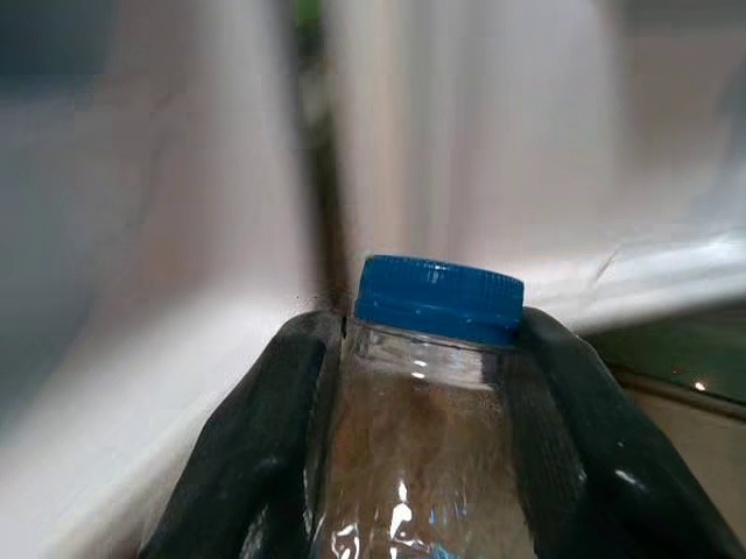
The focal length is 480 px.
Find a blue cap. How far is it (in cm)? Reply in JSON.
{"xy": [436, 297], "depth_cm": 8.4}
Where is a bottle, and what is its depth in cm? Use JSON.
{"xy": [421, 476], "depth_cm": 8.5}
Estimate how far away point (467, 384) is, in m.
0.09
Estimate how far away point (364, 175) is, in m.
0.33
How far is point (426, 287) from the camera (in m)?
0.09
